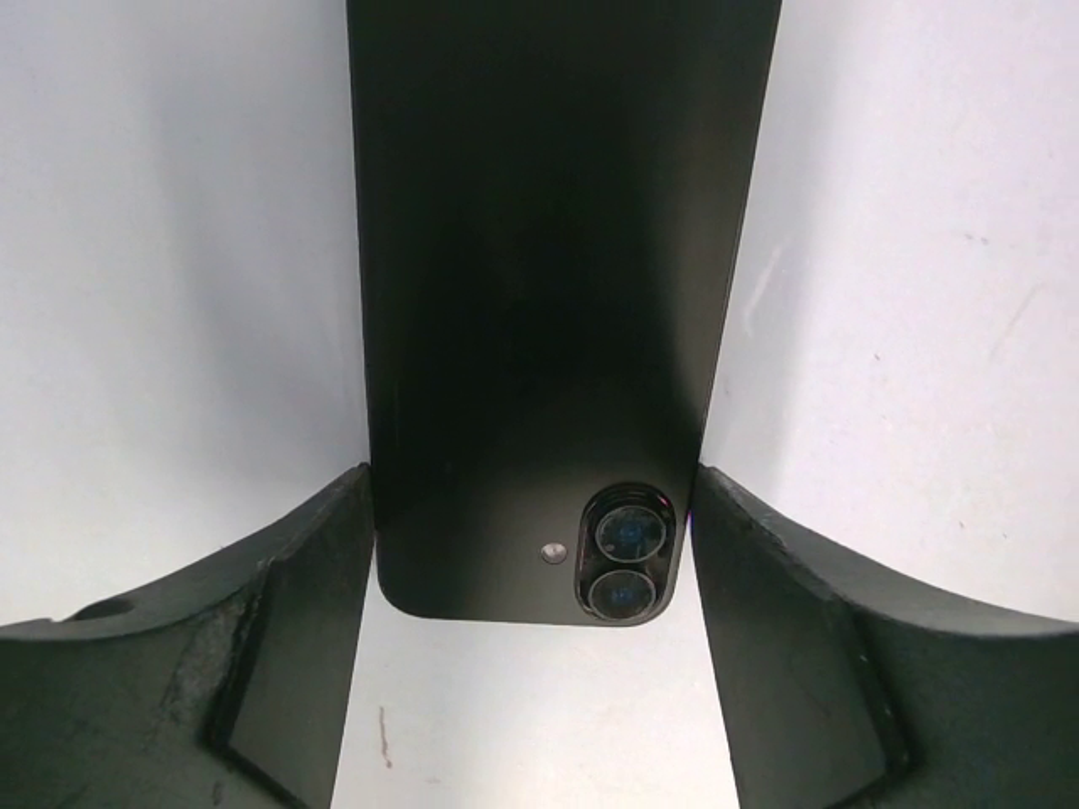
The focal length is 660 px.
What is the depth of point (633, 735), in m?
0.183
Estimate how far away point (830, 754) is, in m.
0.080
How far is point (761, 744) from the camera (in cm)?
10.6
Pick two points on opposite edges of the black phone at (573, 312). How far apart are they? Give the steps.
Actual size ≈ 6.8 cm
Edge pixels: (363, 312), (724, 312)
Size in the image = 724 - 363 = 361 px
